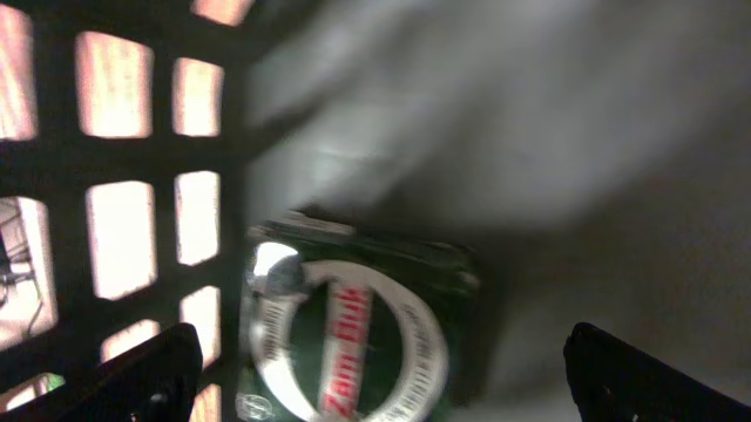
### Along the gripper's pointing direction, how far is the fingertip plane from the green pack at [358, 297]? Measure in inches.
Approximately 0.8 in.

